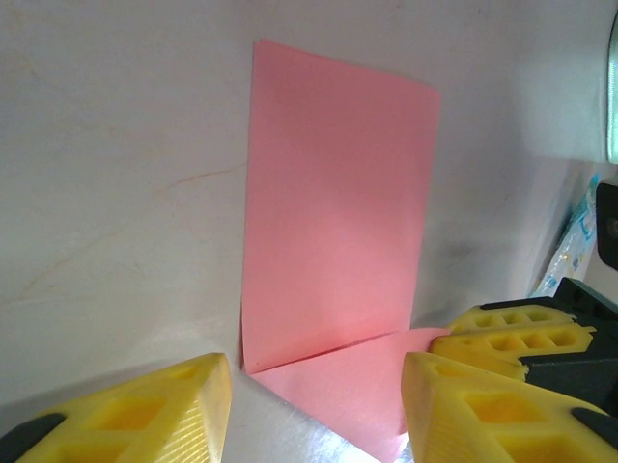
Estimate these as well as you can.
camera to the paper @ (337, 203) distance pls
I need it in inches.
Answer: 5.4 in
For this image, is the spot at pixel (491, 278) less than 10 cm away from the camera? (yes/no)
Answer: no
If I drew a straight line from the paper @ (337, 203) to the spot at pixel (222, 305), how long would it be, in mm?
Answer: 55 mm
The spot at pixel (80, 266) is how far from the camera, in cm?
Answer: 8.4 cm
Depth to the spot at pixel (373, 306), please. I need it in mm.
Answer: 171 mm
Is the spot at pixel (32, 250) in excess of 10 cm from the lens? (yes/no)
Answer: no
